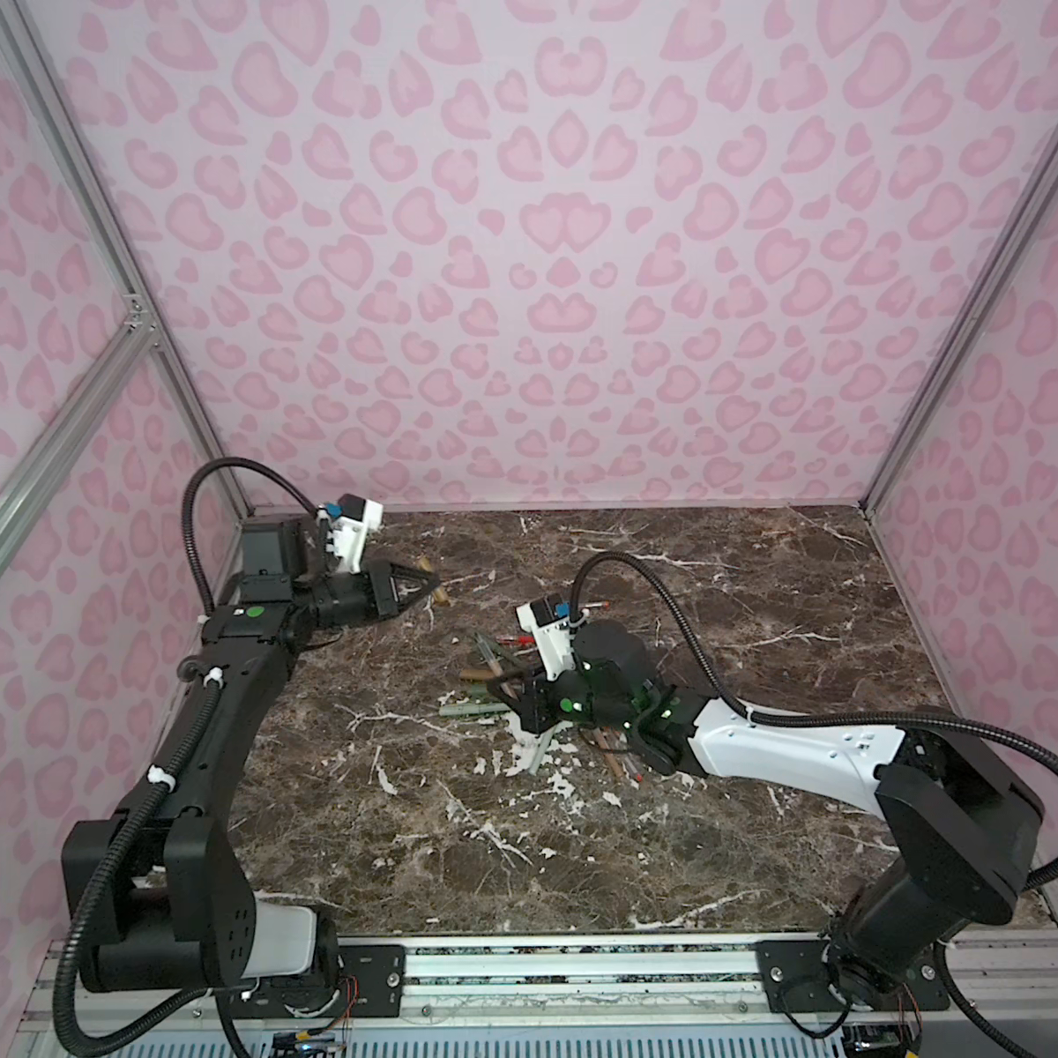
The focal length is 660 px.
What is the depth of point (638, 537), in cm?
119.0
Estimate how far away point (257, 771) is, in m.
0.92
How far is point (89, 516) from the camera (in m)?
0.86
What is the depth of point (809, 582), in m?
1.12
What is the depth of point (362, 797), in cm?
88.9
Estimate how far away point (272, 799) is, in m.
0.89
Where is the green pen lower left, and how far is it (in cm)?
(464, 708), 96.3 cm
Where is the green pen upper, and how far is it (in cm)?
(531, 667), 75.4 cm
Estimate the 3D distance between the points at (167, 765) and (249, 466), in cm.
34.2
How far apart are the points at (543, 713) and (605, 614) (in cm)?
37.4
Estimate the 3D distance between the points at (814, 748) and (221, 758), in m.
0.45
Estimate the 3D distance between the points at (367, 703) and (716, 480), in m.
0.74
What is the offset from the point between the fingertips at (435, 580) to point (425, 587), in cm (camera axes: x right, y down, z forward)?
-1.0, 0.8, -2.1
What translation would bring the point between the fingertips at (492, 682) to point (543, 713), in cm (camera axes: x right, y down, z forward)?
6.1, 1.9, -8.4
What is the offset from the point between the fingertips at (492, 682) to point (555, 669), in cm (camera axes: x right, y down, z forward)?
7.5, -2.8, -7.4
